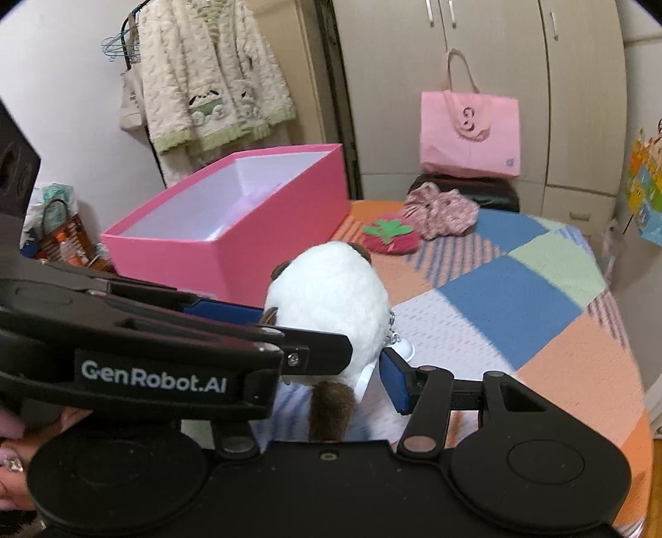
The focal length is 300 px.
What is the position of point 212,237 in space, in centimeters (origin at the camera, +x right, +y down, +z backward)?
(-18.3, -8.0, -46.7)

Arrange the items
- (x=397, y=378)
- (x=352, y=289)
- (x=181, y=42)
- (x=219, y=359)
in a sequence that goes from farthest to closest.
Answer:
(x=181, y=42) > (x=352, y=289) > (x=397, y=378) > (x=219, y=359)

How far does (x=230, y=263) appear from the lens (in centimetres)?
23.4

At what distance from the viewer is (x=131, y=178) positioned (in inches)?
47.51

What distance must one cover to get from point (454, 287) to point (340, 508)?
291mm

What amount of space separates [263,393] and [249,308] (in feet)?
0.327

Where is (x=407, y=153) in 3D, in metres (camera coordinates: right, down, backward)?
(0.281, -0.470, -0.990)

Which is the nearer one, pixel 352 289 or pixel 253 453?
pixel 253 453

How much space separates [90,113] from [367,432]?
61.12 inches

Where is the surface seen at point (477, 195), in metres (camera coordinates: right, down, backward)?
(0.439, -0.267, -0.798)

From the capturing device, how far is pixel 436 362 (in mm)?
231

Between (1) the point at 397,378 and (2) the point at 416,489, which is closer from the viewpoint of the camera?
(2) the point at 416,489

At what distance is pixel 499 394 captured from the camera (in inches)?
2.87

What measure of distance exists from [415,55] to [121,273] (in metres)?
1.012

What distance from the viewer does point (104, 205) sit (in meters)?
1.118

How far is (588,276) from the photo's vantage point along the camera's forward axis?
268mm

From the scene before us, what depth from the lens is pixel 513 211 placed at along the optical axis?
2.519 ft

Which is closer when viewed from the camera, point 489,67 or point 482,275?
point 482,275

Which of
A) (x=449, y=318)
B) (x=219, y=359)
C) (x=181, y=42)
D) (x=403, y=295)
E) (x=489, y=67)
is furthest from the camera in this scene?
(x=489, y=67)

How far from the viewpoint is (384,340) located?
0.474ft

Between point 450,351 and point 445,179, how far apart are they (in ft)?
2.642

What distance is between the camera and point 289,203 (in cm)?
30.2

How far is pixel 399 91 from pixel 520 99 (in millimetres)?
418
